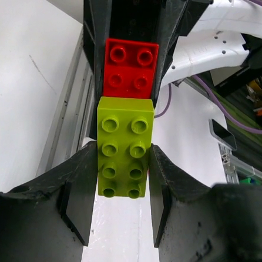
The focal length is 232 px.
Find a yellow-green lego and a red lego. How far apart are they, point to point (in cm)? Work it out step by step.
Yellow-green lego: at (125, 147), depth ≈ 13.3 cm
Red lego: at (132, 68), depth ≈ 14.6 cm
Gap across the image ≈ 4.9 cm
Depth gap = 14.6 - 13.3 = 1.3 cm
Total distance = sqrt(gap across the image^2 + depth gap^2) = sqrt(4.9^2 + 1.3^2) = 5.1 cm
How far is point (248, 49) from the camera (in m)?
0.430
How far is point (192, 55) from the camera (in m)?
0.430
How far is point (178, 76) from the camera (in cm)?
44.9
